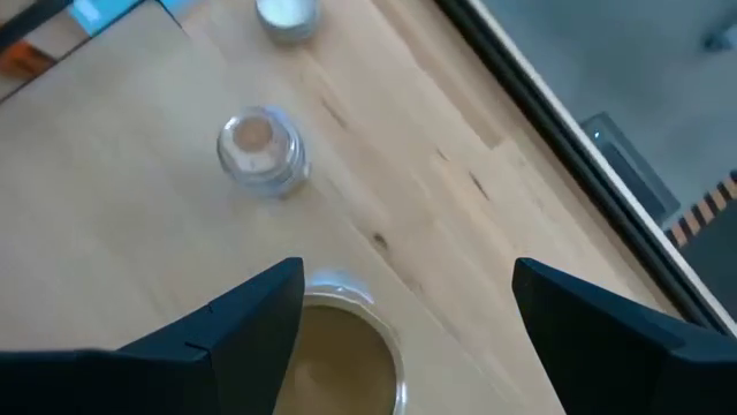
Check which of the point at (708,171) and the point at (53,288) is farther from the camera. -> The point at (708,171) is further.
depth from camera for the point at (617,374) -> About 67 mm.
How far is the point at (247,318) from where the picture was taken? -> Its depth is about 70 mm.
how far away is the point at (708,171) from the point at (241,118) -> Around 1593 mm, point to point.
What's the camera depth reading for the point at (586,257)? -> It's roughly 392 mm from the lens.
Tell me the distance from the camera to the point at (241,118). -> It's 171 mm away.
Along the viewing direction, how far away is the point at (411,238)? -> The point at (411,238) sits about 380 mm away.
